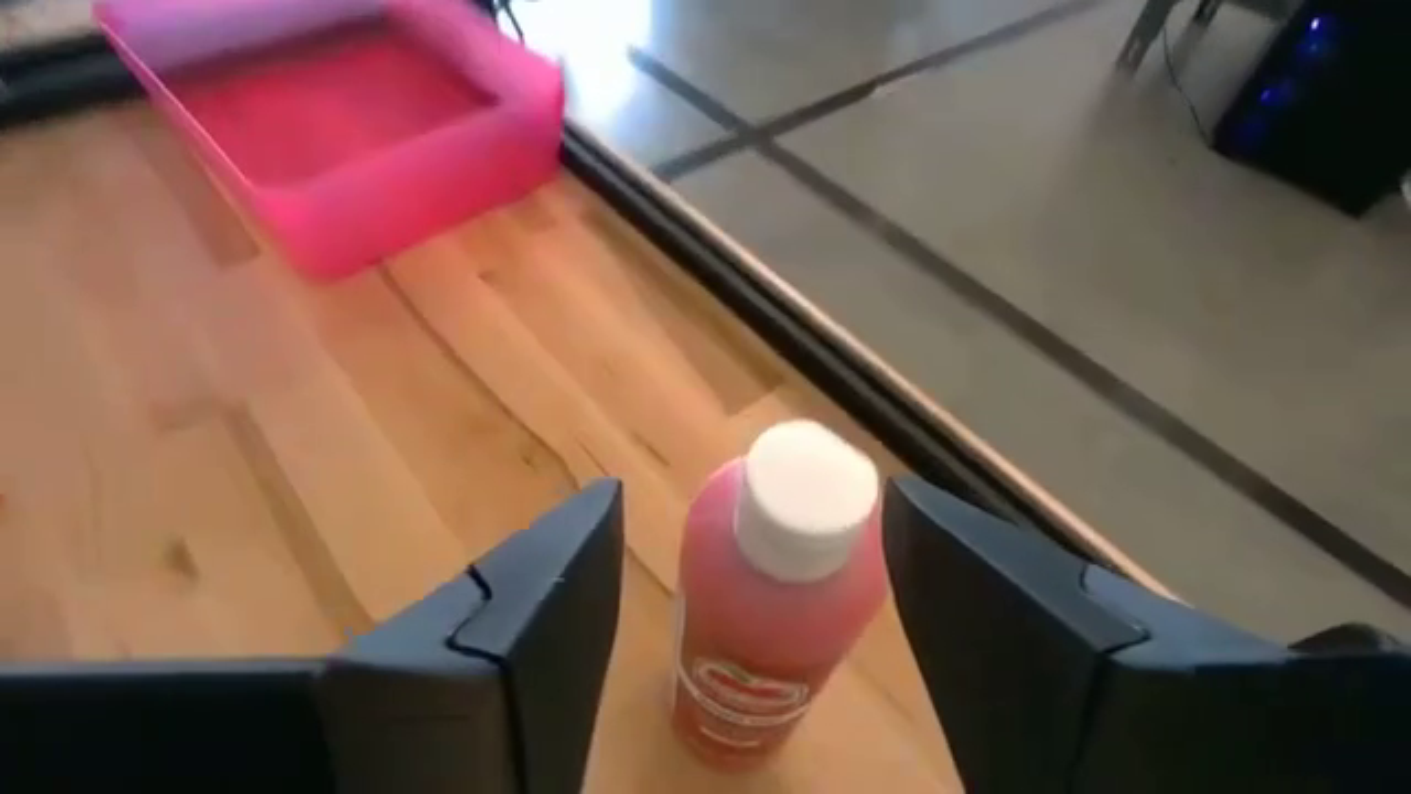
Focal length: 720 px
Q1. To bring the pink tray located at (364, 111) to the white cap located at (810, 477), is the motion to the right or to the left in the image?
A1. right

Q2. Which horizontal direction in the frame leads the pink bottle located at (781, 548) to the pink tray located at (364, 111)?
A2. left

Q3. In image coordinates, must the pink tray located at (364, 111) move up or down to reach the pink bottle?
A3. down

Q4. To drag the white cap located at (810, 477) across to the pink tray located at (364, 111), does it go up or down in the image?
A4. up

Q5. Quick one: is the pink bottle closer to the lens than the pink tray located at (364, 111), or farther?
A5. closer

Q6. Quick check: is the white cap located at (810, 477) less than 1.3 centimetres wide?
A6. no

